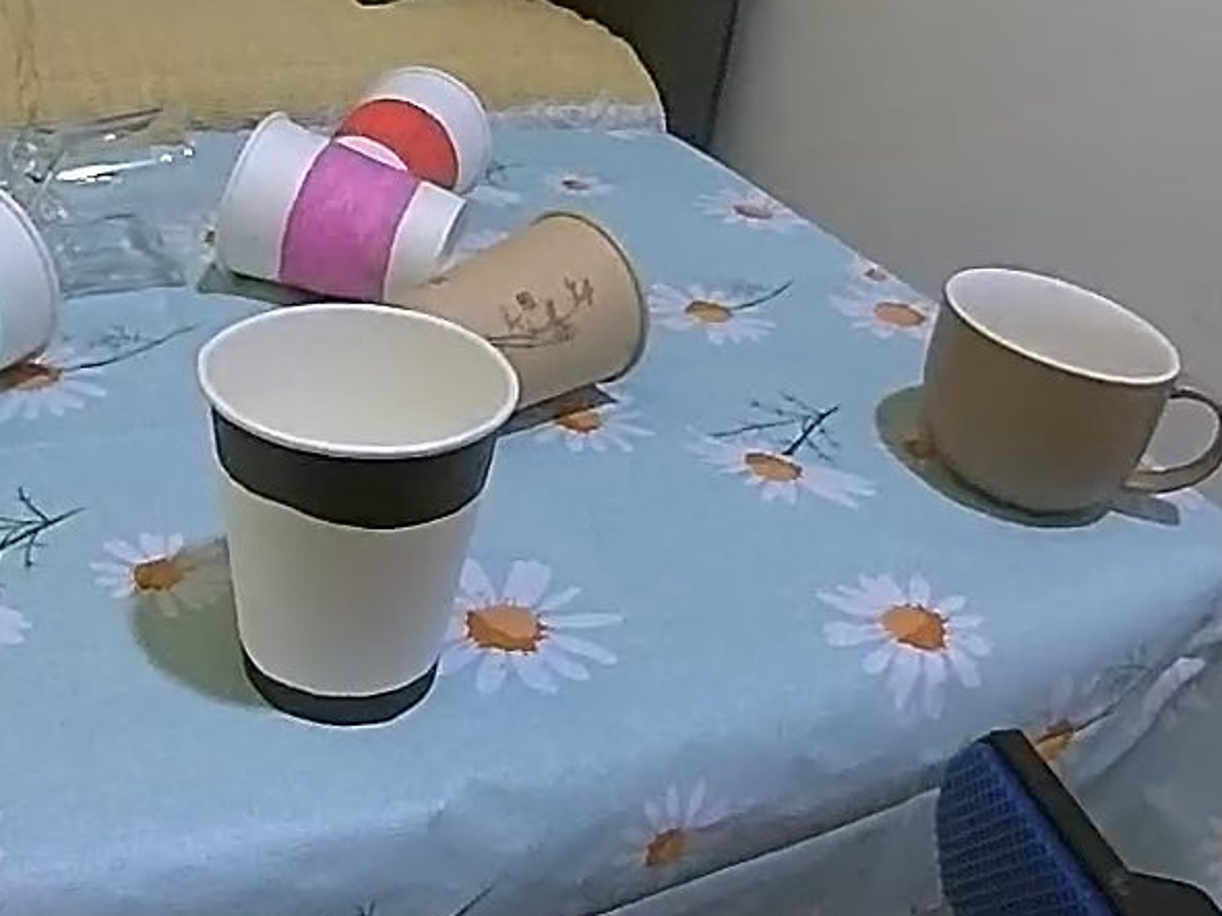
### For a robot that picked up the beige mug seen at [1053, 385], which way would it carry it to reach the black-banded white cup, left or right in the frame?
left

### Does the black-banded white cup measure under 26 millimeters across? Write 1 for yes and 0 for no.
0

